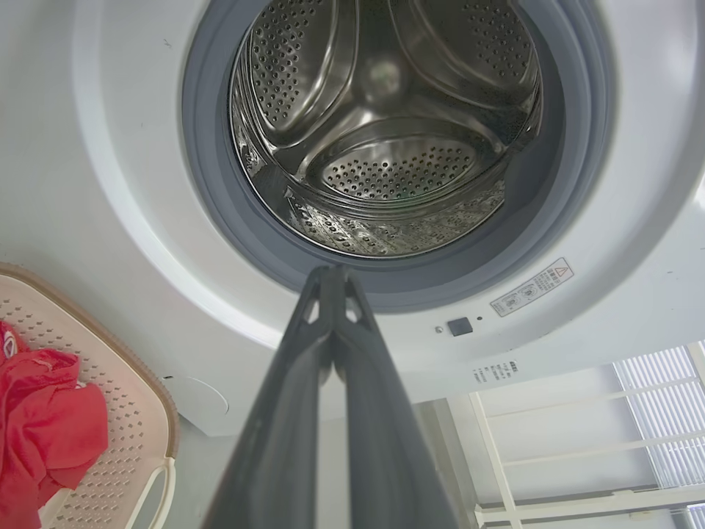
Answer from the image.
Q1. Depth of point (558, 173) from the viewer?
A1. 29.7 centimeters

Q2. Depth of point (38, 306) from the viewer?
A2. 35.4 centimeters

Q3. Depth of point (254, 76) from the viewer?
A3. 63.8 centimeters

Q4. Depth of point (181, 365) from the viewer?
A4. 47.6 centimeters

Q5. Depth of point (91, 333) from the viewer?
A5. 37.9 centimeters

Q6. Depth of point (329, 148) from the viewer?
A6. 69.2 centimeters

